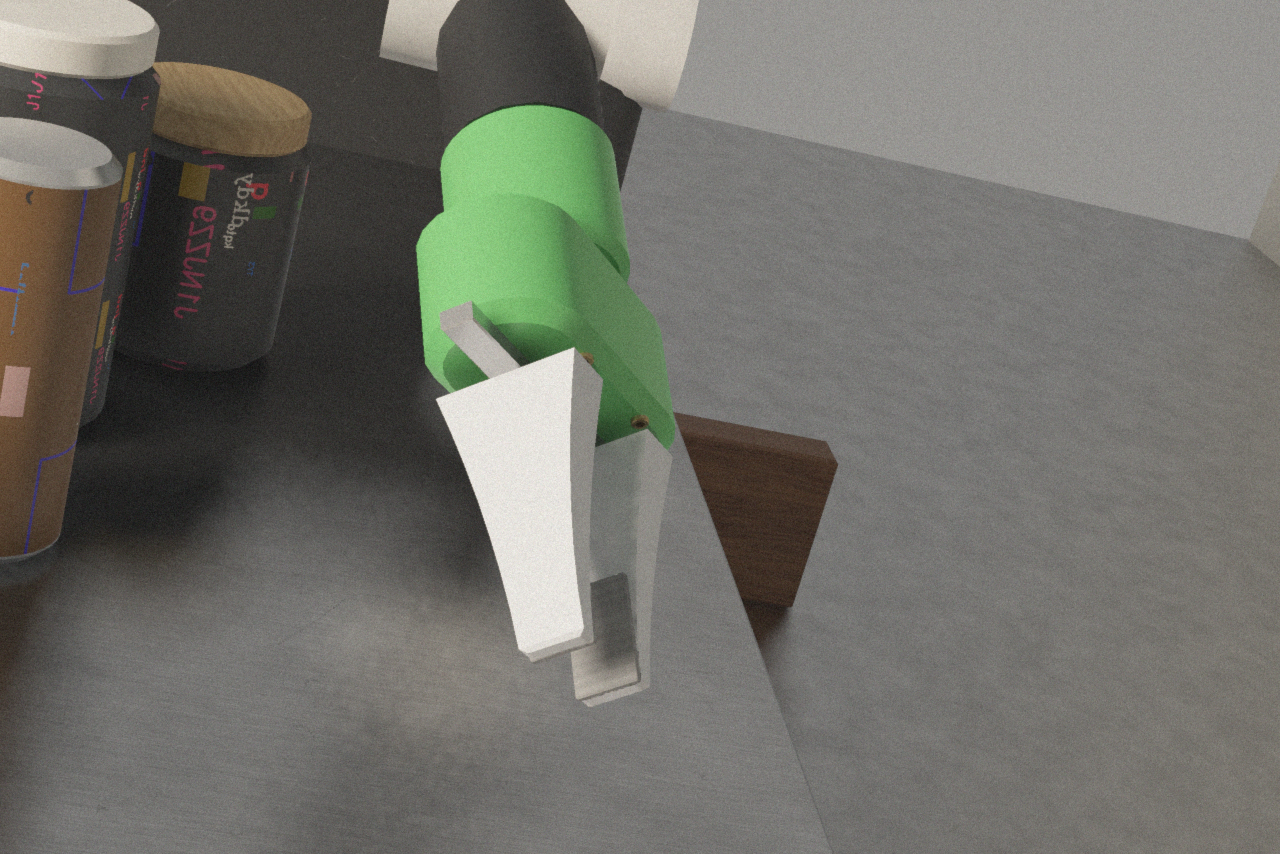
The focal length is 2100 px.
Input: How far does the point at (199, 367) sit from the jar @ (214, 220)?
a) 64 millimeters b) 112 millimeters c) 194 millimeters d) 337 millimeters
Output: a)
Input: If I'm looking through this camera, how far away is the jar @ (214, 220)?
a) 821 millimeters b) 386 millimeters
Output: a)
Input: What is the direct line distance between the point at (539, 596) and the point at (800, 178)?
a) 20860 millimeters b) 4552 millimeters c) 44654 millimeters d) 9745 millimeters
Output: b)
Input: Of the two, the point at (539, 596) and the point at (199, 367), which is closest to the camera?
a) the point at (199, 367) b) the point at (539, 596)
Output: b)
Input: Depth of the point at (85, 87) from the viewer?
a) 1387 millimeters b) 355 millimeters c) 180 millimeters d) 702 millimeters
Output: d)
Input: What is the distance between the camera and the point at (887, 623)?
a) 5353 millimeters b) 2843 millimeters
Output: b)
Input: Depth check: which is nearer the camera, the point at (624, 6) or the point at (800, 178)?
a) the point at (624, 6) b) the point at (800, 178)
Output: a)
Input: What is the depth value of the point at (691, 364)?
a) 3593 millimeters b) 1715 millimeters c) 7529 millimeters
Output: a)
